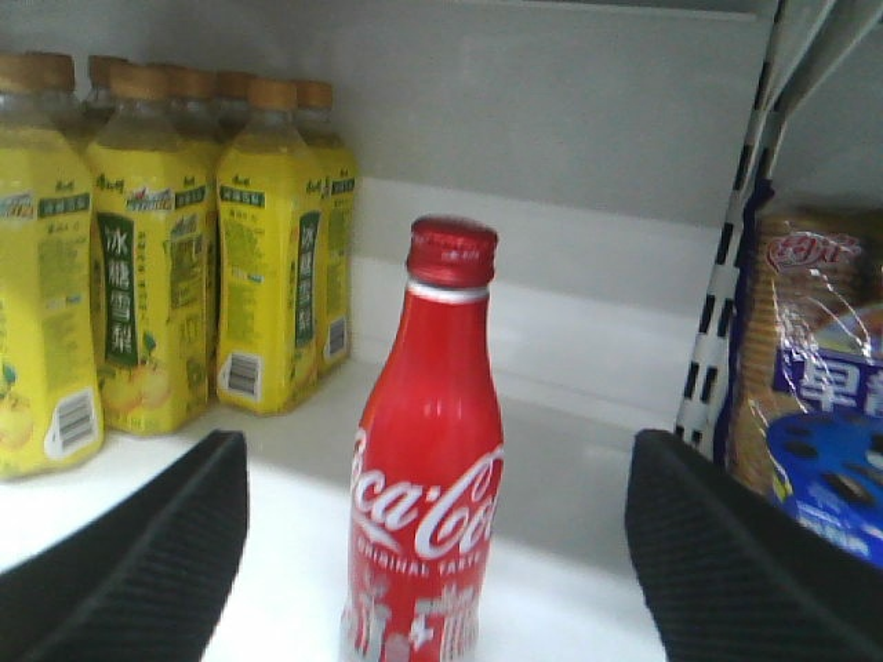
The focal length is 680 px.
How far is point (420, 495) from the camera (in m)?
0.223
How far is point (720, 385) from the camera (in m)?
0.485
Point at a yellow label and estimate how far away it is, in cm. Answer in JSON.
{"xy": [50, 407], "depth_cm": 36.4}
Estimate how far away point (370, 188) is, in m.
0.541
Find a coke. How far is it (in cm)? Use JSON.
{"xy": [428, 461], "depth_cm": 22.1}
